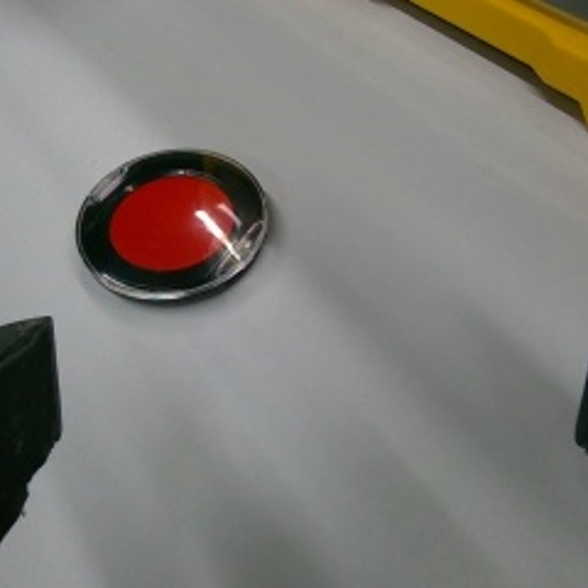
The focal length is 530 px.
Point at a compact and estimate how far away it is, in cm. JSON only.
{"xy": [172, 219], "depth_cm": 17.1}
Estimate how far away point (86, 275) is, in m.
0.169
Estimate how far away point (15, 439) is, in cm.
7.4
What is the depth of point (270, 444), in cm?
13.7
